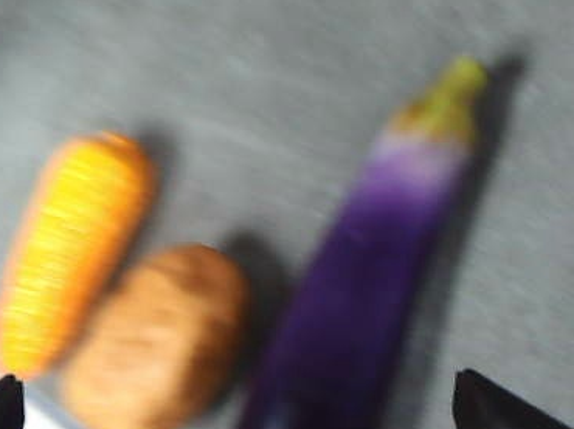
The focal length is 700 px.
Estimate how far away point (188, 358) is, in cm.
27.4
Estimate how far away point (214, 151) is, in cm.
33.9
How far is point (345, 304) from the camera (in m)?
0.240
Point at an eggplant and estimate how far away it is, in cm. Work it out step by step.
Location: (314, 406)
Edge pixels: (293, 296), (402, 333)
Size in the image = sqrt((402 - 293)**2 + (333 - 296)**2) = 115 px
True size ~ 4.1 cm
Depth = focal length * true size / size in the image = 700 * 4.1 / 115 = 25.0 cm
